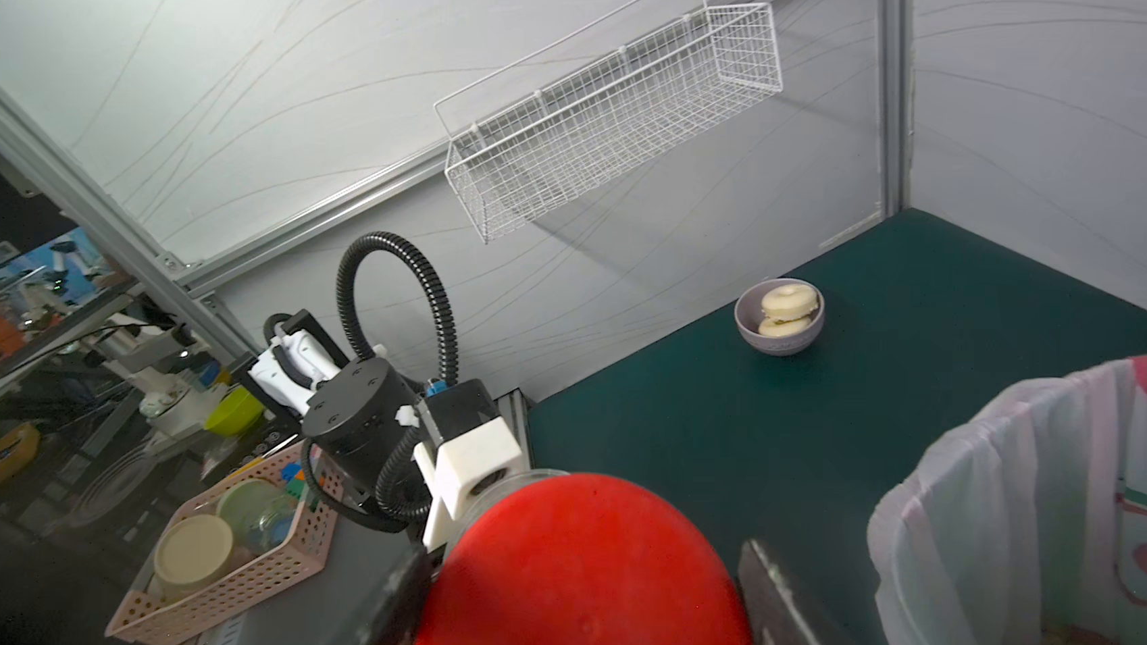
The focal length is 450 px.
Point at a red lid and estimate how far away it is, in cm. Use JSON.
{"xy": [583, 625], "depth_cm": 8.2}
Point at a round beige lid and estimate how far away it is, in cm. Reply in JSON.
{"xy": [196, 544], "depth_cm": 63.0}
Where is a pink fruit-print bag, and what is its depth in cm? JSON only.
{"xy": [1047, 516], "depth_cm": 25.4}
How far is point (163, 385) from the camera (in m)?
1.137
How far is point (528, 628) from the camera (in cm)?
8.1
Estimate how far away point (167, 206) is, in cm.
56.4
